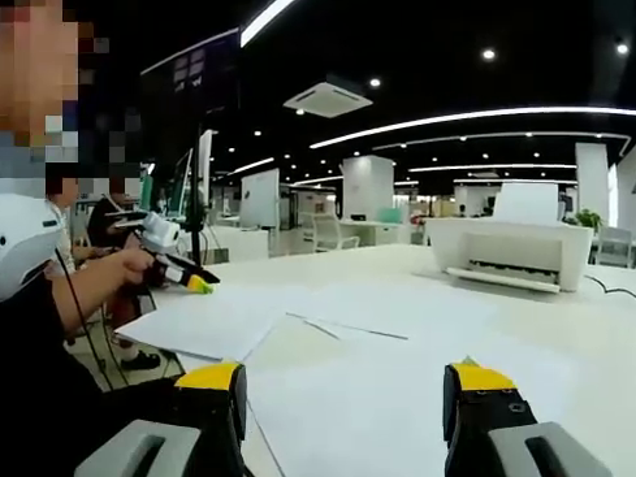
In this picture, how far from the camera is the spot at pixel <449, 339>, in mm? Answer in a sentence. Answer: The spot at pixel <449, 339> appears at a camera distance of 293 millimetres.
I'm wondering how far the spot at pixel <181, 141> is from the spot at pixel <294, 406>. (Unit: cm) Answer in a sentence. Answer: The vector from the spot at pixel <294, 406> to the spot at pixel <181, 141> has a length of 110.8 centimetres.
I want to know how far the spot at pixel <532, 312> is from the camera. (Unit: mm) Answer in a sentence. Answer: In this image, the depth of the spot at pixel <532, 312> is roughly 334 millimetres.
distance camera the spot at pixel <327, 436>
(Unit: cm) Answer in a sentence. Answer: The spot at pixel <327, 436> sits 15.4 centimetres from the camera.
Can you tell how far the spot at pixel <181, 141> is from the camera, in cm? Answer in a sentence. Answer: Relative to the camera, the spot at pixel <181, 141> sits at a depth of 98.8 centimetres.
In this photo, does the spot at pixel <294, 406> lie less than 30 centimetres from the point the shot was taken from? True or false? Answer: true
